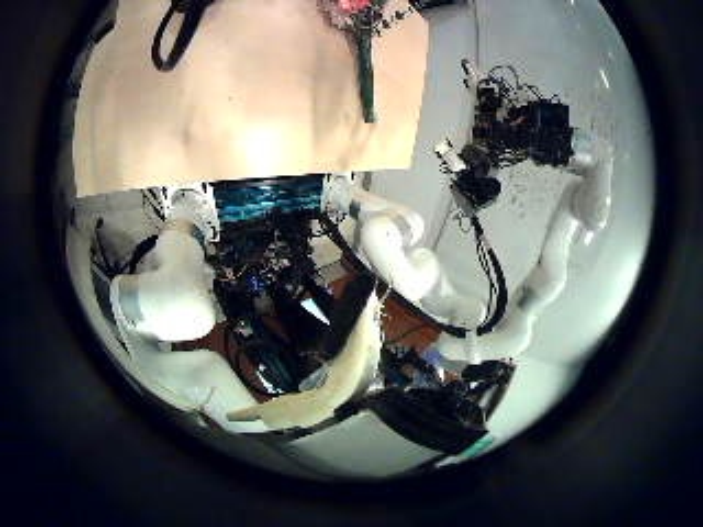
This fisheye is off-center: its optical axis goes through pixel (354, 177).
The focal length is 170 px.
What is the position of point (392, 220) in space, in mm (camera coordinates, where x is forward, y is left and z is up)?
(353, -83, -93)

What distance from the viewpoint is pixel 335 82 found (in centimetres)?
40.8

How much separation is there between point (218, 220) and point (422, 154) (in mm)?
1231

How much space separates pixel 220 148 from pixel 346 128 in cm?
33.2

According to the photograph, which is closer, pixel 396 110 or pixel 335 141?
pixel 335 141

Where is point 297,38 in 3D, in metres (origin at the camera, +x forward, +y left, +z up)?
(0.303, 0.132, 0.329)

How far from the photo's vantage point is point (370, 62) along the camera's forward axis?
403 mm

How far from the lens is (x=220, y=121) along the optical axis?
0.27m

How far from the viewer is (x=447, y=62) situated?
3.099 feet

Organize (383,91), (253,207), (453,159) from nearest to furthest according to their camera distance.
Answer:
1. (453,159)
2. (253,207)
3. (383,91)

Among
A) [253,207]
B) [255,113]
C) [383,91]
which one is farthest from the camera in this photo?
[383,91]

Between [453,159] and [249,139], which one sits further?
[249,139]

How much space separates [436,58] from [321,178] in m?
1.25

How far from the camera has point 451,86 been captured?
0.96 meters

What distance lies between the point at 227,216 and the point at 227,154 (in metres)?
0.18

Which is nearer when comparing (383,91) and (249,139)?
(249,139)

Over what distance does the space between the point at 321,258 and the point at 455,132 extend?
1.65 meters

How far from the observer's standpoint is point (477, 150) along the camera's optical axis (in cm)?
23.2

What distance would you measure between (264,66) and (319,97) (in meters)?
0.15

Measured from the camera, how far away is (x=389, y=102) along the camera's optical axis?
568 millimetres

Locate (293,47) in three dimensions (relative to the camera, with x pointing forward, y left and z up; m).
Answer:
(0.306, 0.140, 0.303)

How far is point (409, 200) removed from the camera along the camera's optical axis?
4.224 feet

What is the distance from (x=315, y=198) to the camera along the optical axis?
1.770 ft
